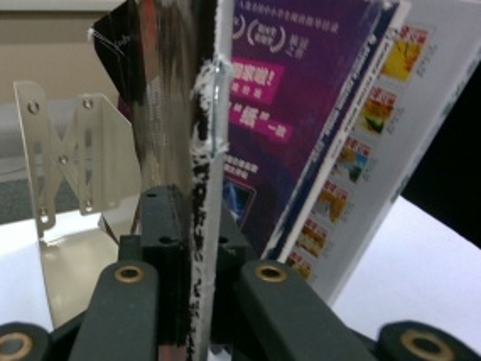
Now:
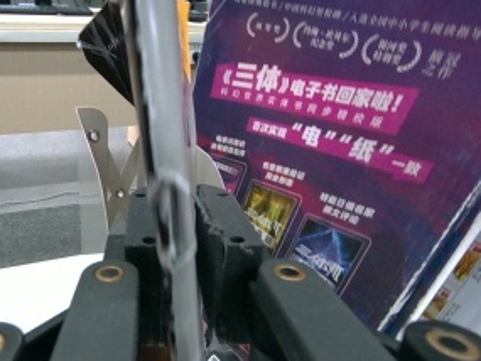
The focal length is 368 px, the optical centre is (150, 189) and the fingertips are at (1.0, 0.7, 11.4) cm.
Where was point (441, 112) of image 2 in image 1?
[297, 85]
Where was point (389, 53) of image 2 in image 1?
[264, 35]
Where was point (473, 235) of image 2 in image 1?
[320, 183]
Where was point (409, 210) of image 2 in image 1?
[278, 164]
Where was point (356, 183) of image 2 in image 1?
[245, 144]
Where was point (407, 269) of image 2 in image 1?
[277, 211]
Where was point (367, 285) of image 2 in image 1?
[253, 227]
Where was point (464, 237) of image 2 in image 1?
[313, 184]
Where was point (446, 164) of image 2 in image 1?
[300, 127]
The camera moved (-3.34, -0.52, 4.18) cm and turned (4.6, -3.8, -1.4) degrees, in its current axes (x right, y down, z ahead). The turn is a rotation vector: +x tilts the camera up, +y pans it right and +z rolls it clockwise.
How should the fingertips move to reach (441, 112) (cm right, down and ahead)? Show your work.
In image 1: (297, 85)
Lens distortion: small
Without the rotation = (297, 85) rotated by (-4.6, 3.8, 1.4) degrees = (325, 118)
Disparity in x = 325 − 441 = -116 px
Pixels from centre = 325 − 150 = 175 px
Depth = (focal length × move right − pixels from centre × move ahead) / disparity = (368 × (-3.34) − 175 × 4.18) / (-116) = (-1229.12 − 731.5) / (-116) = -1960.62 / (-116) = 16.9 cm
Right of the camera ≈ 13.6 cm
Down from the camera ≈ -3.6 cm
From the fingertips = (right, down, depth) − fingertips = (13.6, -3.6, 16.9) − (1.0, 0.7, 11.4) = (12.6, -4.3, 5.5) cm
If I closed now, would that point be between the fingertips? no
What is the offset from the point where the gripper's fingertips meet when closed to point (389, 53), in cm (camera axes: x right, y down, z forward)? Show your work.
In image 1: (264, 35)
Lens distortion: small
Without the rotation = (264, 35) rotated by (-4.6, 3.8, 1.4) degrees = (291, 69)
Disparity in x = 291 − 389 = -98 px
Pixels from centre = 291 − 150 = 141 px
Depth = (focal length × move right − pixels from centre × move ahead) / disparity = (368 × (-3.34) − 141 × 4.18) / (-98) = (-1229.12 − 589.38) / (-98) = -1818.5 / (-98) = 18.6 cm
Right of the camera ≈ 12.2 cm
Down from the camera ≈ -7.0 cm
From the fingertips = (right, down, depth) − fingertips = (12.2, -7.0, 18.6) − (1.0, 0.7, 11.4) = (11.2, -7.7, 7.2) cm
If I closed now, would that point be between the fingertips? no
